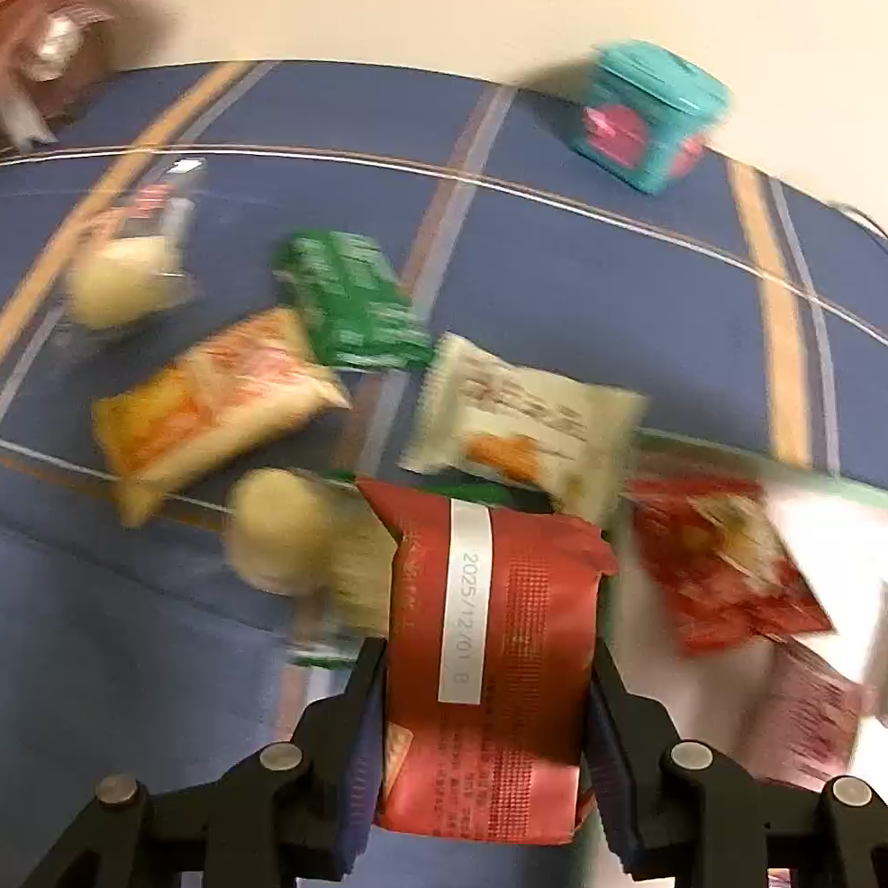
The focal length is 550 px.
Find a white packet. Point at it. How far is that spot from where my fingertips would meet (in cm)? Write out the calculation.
Where the fingertips would meet: pixel (476, 655), depth ≈ 13.1 cm
White packet: pixel (526, 423), depth ≈ 21.3 cm
Ahead = object depth - fingertip depth = 21.3 - 13.1 = 8.2 cm
Right of the fingertips ≈ 1.9 cm
Down from the fingertips ≈ -6.9 cm
Total distance = √(ahead² + right² + down²) = √(8.2² + 1.9² + (-6.9)²) = 10.9 cm
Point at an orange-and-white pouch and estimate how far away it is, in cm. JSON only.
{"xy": [212, 407], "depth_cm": 18.5}
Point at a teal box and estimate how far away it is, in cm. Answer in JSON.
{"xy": [647, 113], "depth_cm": 26.0}
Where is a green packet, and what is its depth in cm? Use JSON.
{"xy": [349, 302], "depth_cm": 20.5}
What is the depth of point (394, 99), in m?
0.313
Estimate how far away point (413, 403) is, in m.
0.231
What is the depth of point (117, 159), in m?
0.263
